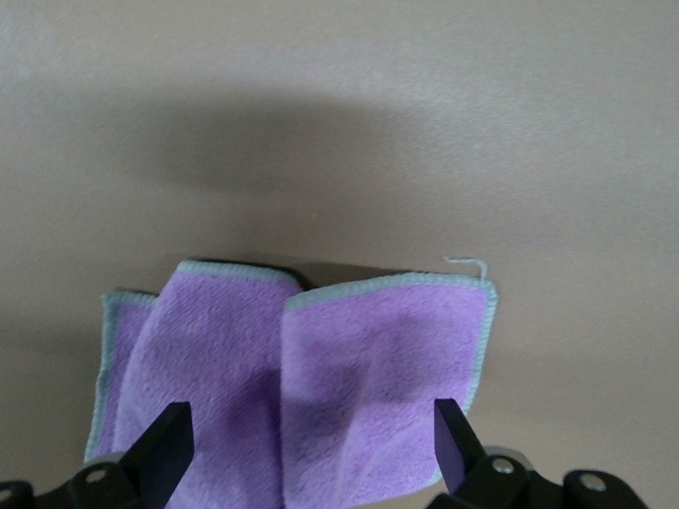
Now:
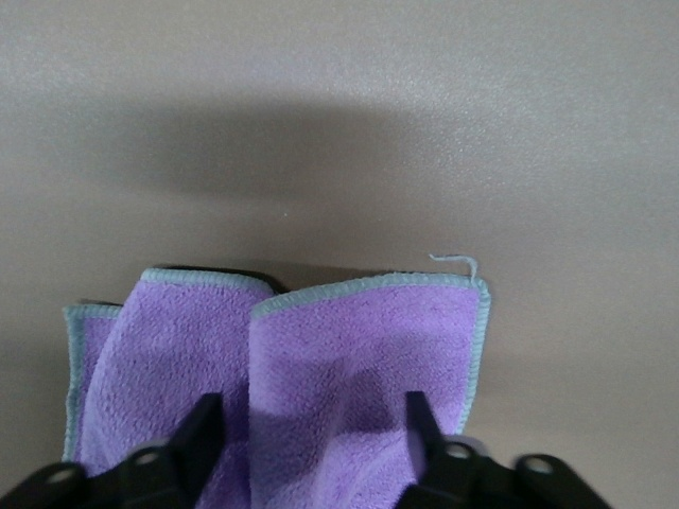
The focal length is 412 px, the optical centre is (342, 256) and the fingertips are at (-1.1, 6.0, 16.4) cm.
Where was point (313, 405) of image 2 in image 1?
[342, 389]
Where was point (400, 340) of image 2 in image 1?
[414, 334]
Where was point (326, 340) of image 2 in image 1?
[353, 332]
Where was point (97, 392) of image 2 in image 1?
[136, 374]
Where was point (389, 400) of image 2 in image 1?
[404, 388]
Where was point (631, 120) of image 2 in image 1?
[630, 143]
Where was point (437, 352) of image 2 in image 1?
[446, 346]
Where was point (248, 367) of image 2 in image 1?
[281, 354]
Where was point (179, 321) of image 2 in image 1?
[213, 310]
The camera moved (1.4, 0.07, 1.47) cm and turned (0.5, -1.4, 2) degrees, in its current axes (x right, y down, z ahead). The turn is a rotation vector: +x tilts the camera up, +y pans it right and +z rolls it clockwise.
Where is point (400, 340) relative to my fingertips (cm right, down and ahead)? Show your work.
Same point in image 1: (414, 334)
Lens distortion: small
Corrected for the turn = (414, 334) rotated by (-0.5, 1.4, -2) degrees = (427, 335)
Parallax in x = 427 − 400 = 27 px
Pixels from centre = 427 − 342 = 85 px
Depth = (focal length × move right − pixels from centre × move ahead) ÷ parallax = (412 × 1.4 − 85 × 1.47) ÷ 27 = (576.8 − 124.95) ÷ 27 = 451.85 ÷ 27 = 16.7 cm
Right of the camera = (x − centre x) × depth ÷ focal length = (400 − 342) × 16.7 ÷ 412 = 2.4 cm
Down from the camera = (y − centre y) × depth ÷ focal length = (340 − 256) × 16.7 ÷ 412 = 3.4 cm
From the fingertips = (right, down, depth) − fingertips = (2.4, 3.4, 16.7) − (-1.1, 6.0, 16.4) = (3.5, -2.6, 0.3) cm
Between the fingers? no
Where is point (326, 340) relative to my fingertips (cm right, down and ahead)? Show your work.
Same point in image 1: (353, 332)
Lens distortion: small
Corrected for the turn = (353, 332) rotated by (-0.5, 1.4, -2) degrees = (366, 335)
Parallax in x = 366 − 326 = 40 px
Pixels from centre = 366 − 342 = 24 px
Depth = (focal length × move right − pixels from centre × move ahead) ÷ parallax = (412 × 1.4 − 24 × 1.47) ÷ 40 = (576.8 − 35.28) ÷ 40 = 541.52 ÷ 40 = 13.5 cm
Right of the camera = (x − centre x) × depth ÷ focal length = (326 − 342) × 13.5 ÷ 412 = -0.5 cm
Down from the camera = (y − centre y) × depth ÷ focal length = (340 − 256) × 13.5 ÷ 412 = 2.8 cm
From the fingertips = (right, down, depth) − fingertips = (-0.5, 2.8, 13.5) − (-1.1, 6.0, 16.4) = (0.6, -3.2, -2.9) cm
Between the fingers? no
